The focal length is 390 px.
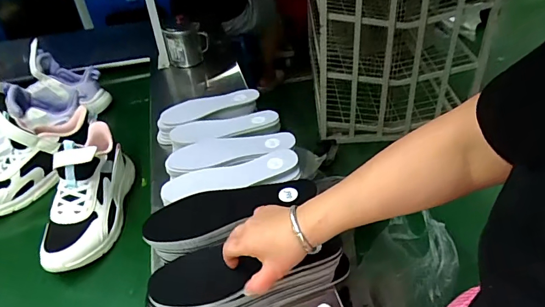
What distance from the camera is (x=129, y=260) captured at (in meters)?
0.626

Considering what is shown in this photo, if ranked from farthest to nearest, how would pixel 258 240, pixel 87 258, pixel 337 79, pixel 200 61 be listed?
pixel 337 79 > pixel 200 61 > pixel 87 258 > pixel 258 240

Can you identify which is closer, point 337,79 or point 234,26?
point 337,79

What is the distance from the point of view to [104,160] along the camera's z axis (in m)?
0.660

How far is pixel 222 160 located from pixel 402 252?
0.737 metres

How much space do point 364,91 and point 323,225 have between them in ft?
4.403

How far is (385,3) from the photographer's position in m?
1.533

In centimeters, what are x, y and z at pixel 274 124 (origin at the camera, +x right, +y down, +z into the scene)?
(0.5, -5.7, 76.6)

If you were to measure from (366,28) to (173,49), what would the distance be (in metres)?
0.898

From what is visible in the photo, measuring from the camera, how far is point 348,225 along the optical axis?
41.8cm

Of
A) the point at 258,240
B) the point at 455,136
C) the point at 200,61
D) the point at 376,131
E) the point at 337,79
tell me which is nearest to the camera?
the point at 455,136

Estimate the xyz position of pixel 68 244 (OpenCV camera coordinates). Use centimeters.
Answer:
(-30.3, 13.4, 58.6)

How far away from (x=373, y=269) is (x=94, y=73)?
92.4cm

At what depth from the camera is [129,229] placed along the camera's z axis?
685mm

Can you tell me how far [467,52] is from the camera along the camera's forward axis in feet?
5.295

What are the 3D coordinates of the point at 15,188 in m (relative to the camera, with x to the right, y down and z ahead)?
(-0.460, 0.062, 0.704)

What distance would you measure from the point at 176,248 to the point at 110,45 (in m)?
0.860

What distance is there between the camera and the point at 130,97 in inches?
40.48

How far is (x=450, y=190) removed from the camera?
15.06 inches

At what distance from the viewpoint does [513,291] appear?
0.695 ft

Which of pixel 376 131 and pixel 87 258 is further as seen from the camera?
pixel 376 131

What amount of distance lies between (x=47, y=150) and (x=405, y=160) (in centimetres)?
62.4

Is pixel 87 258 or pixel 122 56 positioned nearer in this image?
pixel 87 258
